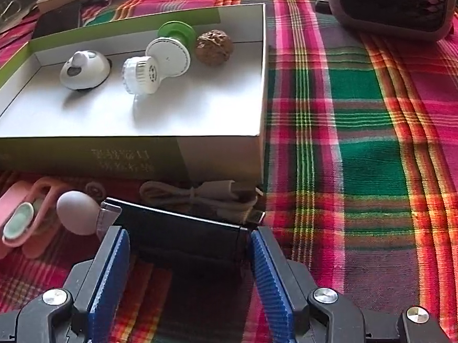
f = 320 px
Q1. How wide should I open the fingers to get around the walnut at pixel (213, 48)? (in inches)
A1. about 1.1 inches

Q2. Depth to the green-rimmed cardboard box, please. (in inches)
A2. about 9.8 inches

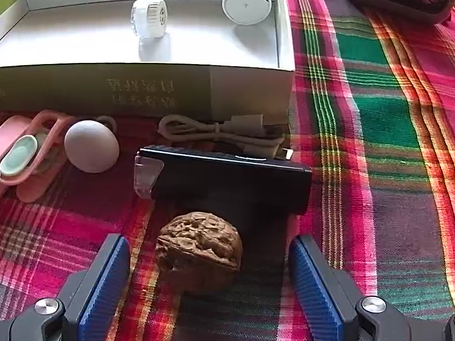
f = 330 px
Q3. Depth to the walnut at pixel (198, 248), please. (in inches)
A3. about 4.1 inches

